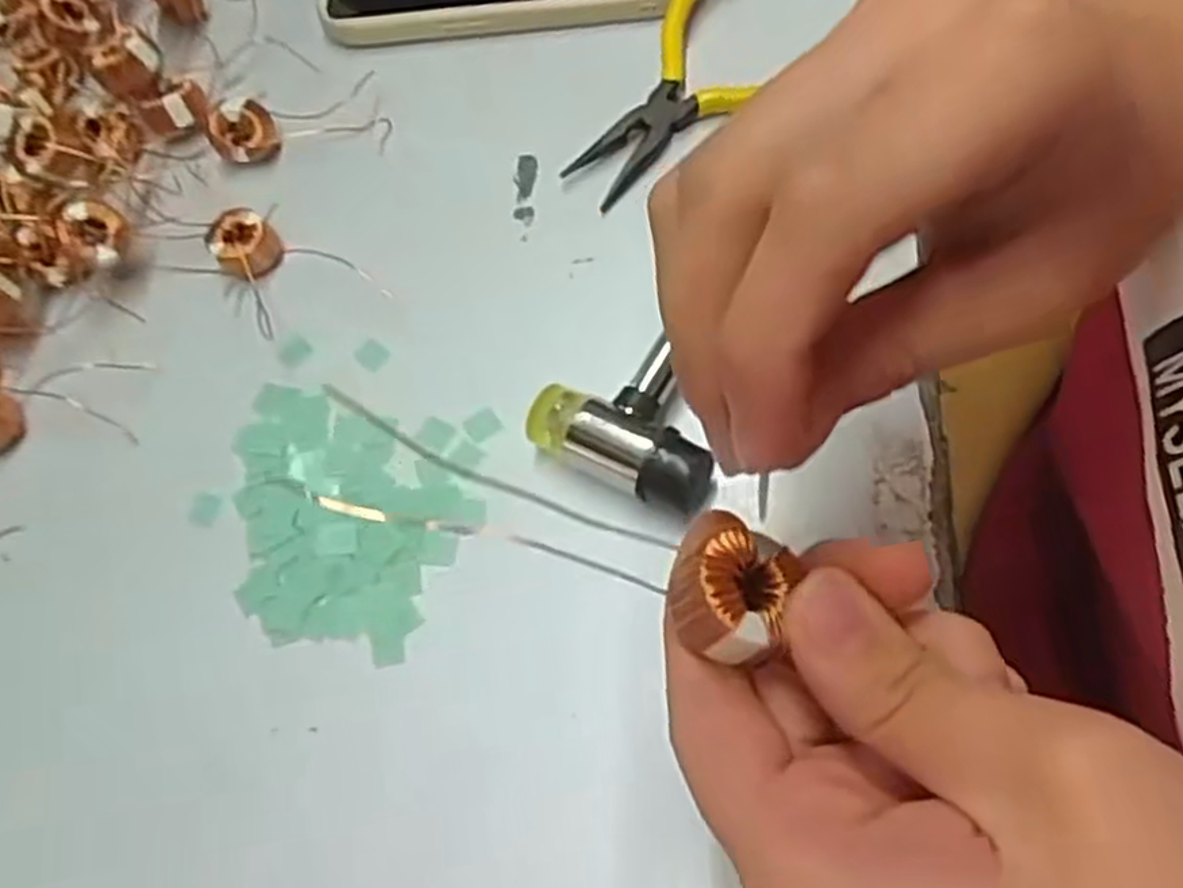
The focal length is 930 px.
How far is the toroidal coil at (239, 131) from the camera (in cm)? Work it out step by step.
Endpoints: (206, 133), (281, 133)
Physical size ≈ 3.0 cm
Size in the image = 281 − 206 = 75 px
Depth = focal length × physical size / size in the image = 930 × 3.0 / 75 = 37.2 cm
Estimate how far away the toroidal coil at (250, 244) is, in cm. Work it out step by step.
Endpoints: (219, 214), (270, 273)
Physical size ≈ 2.9 cm
Size in the image = √((270 − 219)² + (273 − 214)²) = 78 px
Depth = focal length × physical size / size in the image = 930 × 2.9 / 78 = 34.6 cm
